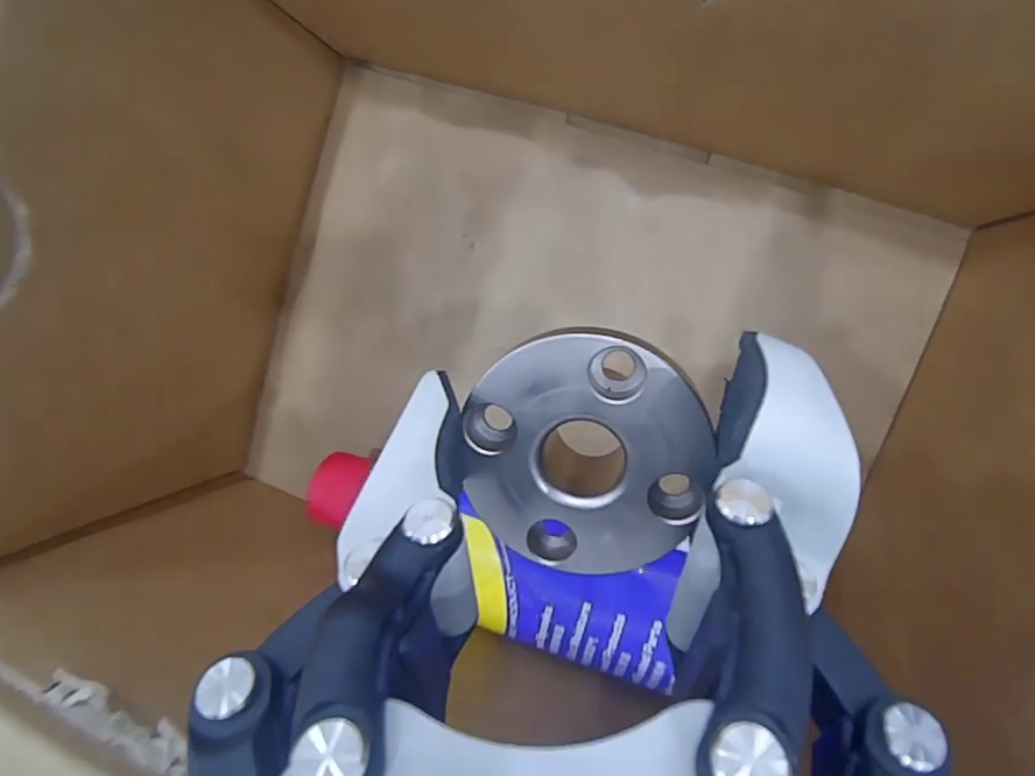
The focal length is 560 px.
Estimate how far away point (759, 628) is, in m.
0.070
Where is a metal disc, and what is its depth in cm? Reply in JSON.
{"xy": [640, 446], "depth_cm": 11.2}
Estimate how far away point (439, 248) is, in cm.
25.6
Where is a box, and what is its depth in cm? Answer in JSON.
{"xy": [655, 77], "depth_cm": 17.7}
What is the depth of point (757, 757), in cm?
5.5
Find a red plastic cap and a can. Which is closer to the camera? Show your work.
Red plastic cap: at (335, 491), depth ≈ 22.9 cm
Can: at (586, 629), depth ≈ 19.6 cm
Comparison: 19.6 < 22.9
Answer: can
